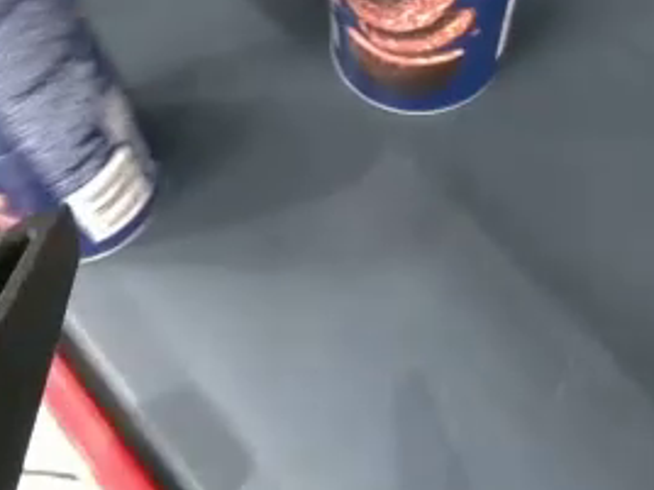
- more remote of the spot at pixel (428, 110) and the spot at pixel (118, 481): The spot at pixel (428, 110).
- estimated depth of the spot at pixel (152, 20): 12.4 inches.
- measured depth of the spot at pixel (40, 157): 8.4 inches.
- the spot at pixel (599, 108) distance to camera: 11.3 inches.
- depth reading for the spot at pixel (635, 13): 11.9 inches.
